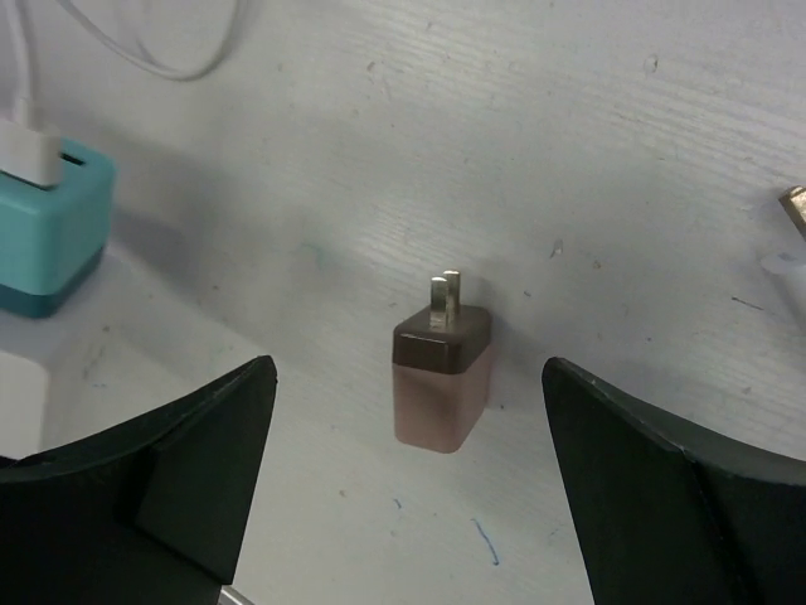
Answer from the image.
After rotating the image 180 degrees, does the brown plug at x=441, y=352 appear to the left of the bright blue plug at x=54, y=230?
yes
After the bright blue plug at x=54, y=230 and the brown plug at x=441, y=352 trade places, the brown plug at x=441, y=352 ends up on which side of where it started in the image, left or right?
left
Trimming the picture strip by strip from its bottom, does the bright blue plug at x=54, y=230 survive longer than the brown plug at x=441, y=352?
yes
